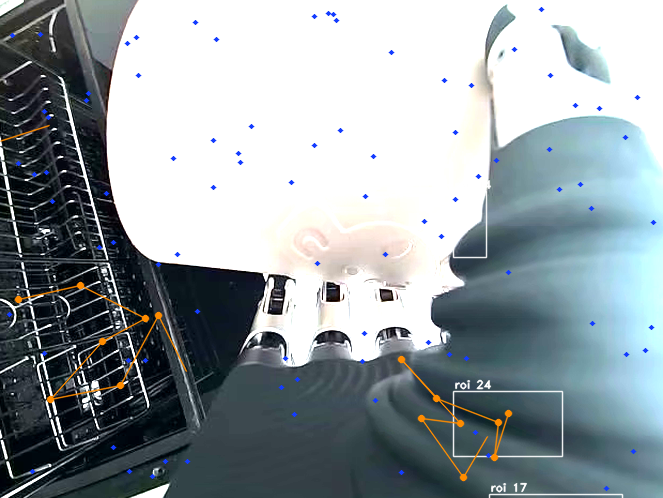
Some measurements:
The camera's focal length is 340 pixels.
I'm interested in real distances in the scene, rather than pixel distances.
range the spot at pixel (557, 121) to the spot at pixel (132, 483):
0.366 metres.
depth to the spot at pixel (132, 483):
0.284 metres.
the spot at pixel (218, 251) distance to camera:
0.100 metres.
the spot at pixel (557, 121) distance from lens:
0.062 metres.
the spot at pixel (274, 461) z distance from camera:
0.058 metres.
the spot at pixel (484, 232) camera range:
0.060 metres.
